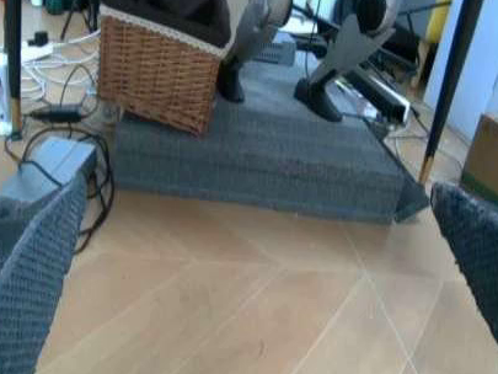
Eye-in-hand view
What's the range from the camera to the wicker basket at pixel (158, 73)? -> Approx. 98.7 cm.
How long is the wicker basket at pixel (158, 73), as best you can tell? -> Approx. 28.9 cm.
